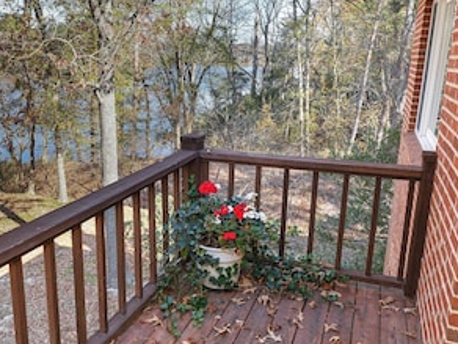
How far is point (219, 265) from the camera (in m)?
2.92
